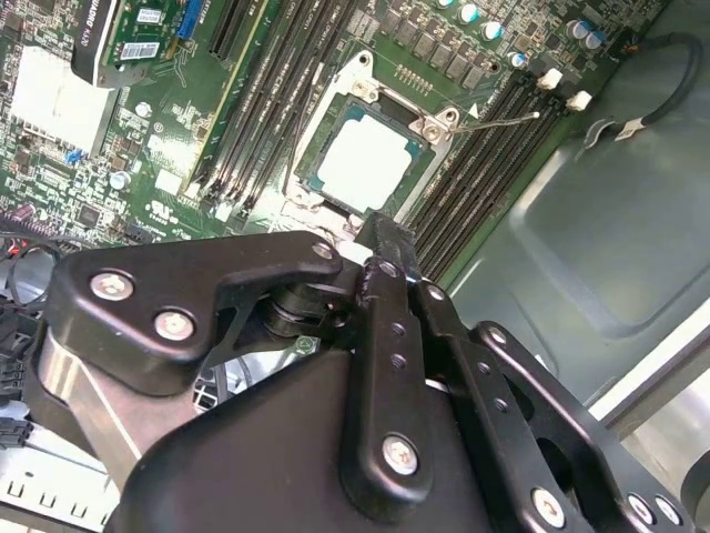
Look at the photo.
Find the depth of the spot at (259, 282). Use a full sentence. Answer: The distance between the lens and the spot at (259, 282) is 0.094m.
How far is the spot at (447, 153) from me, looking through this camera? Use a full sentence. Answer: The picture puts the spot at (447, 153) at a depth of 0.255m.
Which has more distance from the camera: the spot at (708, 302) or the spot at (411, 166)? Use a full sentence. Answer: Out of the spot at (411, 166) and the spot at (708, 302), the one further from the camera is the spot at (411, 166).
